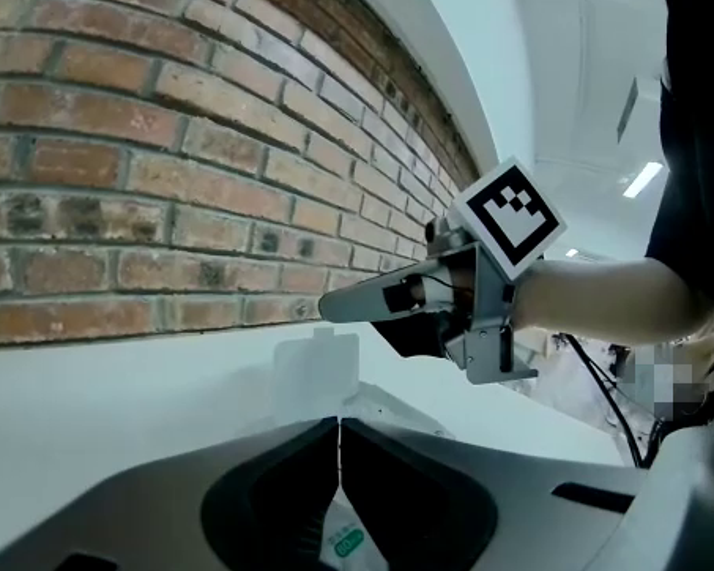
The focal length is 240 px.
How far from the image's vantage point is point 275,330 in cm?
41.1

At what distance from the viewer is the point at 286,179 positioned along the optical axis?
0.366 m

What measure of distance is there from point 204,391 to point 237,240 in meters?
0.218

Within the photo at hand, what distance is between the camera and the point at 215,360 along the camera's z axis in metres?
0.269

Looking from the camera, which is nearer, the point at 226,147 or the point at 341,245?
the point at 226,147

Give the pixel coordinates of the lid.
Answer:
(316, 366)

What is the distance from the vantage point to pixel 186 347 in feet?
0.890

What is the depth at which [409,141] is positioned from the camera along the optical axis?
0.610 meters

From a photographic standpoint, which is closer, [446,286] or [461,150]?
[446,286]

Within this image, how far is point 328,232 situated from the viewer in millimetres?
472

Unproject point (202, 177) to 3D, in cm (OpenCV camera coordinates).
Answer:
(-19.9, -14.6, 26.6)

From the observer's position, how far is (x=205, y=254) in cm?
29.6

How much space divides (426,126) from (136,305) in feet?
2.706

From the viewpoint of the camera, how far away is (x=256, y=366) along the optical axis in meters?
0.287

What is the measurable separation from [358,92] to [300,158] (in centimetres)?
21.8

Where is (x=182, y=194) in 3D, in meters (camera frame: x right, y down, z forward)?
(-0.219, -0.120, 0.251)

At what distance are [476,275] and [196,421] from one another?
0.259 m

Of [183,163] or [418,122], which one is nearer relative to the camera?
[183,163]
